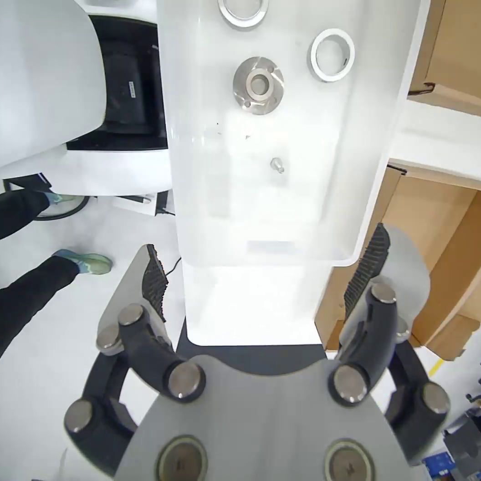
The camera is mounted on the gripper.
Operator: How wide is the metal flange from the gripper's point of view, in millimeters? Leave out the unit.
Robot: 56
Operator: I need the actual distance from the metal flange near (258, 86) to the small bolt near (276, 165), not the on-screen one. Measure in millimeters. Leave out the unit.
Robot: 92
